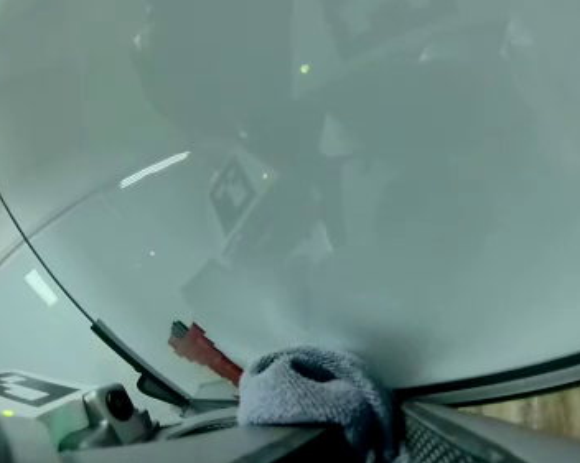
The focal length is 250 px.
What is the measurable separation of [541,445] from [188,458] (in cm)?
9.9

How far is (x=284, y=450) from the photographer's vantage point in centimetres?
6.0

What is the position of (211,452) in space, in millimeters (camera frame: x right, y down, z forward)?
(-28, 61, 58)

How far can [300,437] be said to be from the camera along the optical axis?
0.069 m

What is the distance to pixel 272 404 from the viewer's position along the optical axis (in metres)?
0.085

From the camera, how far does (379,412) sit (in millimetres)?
81

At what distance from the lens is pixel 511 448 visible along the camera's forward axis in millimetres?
32

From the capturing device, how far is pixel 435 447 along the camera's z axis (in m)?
0.054

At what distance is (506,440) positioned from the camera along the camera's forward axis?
0.120ft

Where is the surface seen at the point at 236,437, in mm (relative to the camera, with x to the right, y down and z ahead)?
(-23, 65, 69)

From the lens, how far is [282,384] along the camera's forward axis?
8.9cm

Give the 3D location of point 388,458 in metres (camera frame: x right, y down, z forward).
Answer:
(0.034, 0.096, 0.073)

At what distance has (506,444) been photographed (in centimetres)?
3.5
